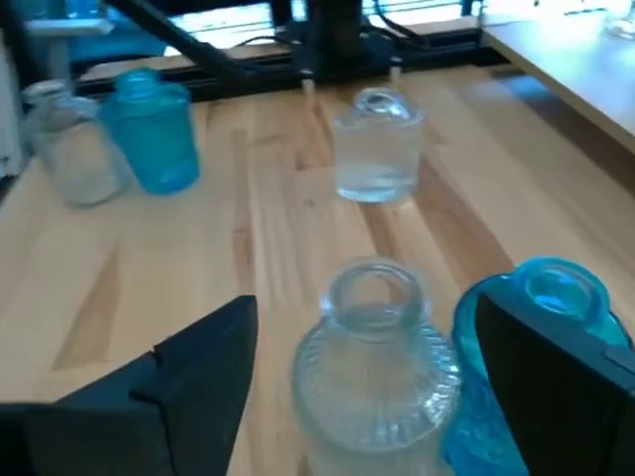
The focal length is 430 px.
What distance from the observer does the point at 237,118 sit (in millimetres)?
486

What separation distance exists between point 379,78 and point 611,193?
0.300 meters

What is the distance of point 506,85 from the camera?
49.1cm

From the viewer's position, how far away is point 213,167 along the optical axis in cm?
41.4

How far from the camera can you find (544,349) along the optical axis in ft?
0.246

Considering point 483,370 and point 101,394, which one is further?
point 483,370

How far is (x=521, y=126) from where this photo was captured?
421mm

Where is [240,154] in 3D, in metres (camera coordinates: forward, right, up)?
(0.427, -0.077, 0.083)

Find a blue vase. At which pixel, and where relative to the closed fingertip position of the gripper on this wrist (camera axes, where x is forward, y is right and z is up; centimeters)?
(483, 421), offset (4.6, 4.8, -4.9)

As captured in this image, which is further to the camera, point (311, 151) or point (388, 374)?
point (311, 151)

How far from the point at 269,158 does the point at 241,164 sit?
0.091ft

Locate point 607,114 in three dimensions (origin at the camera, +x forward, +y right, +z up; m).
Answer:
(0.337, 0.234, 0.100)

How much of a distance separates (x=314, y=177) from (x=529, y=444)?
1.059ft

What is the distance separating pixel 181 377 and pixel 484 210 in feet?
1.020

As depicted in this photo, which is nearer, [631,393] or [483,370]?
[631,393]

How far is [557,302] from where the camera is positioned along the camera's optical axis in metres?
0.142

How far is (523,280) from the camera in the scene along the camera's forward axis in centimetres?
14.5

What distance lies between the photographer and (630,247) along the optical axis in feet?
0.952

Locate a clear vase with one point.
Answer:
[375, 356]
